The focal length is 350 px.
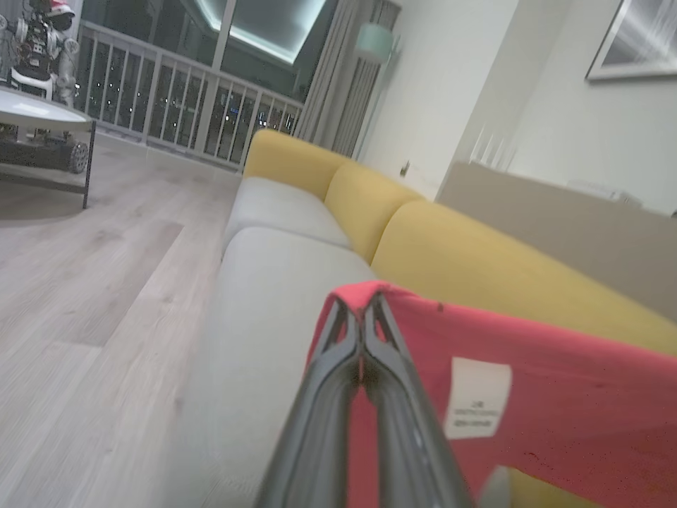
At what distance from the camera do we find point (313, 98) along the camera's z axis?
9.203 feet

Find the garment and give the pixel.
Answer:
(597, 416)

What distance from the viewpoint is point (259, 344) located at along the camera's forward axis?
0.65 meters

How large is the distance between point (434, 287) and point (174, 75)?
273.4cm

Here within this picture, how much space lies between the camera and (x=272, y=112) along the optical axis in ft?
9.61

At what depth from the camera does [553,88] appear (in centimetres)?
143.9

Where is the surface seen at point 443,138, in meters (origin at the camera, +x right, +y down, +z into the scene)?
(0.522, -0.579, 1.686)

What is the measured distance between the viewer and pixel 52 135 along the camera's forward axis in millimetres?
1934

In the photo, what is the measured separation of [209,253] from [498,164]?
145.5 centimetres

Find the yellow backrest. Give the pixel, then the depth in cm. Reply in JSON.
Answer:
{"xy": [470, 262], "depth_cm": 92.1}

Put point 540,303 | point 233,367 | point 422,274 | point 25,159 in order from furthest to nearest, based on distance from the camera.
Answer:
point 25,159 > point 422,274 > point 540,303 > point 233,367

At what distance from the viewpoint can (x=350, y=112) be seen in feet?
9.51

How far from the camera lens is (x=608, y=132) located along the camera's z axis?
1.16 meters

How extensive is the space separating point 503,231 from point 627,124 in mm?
562

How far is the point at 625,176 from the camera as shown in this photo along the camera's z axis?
1076 mm

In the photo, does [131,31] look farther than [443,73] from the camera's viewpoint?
Yes

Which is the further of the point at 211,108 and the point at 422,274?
the point at 211,108

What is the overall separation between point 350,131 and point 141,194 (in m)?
1.69

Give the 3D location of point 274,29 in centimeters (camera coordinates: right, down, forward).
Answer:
(-51.2, -179.2, 268.9)

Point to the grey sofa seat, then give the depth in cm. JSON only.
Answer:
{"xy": [273, 282], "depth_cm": 88.8}
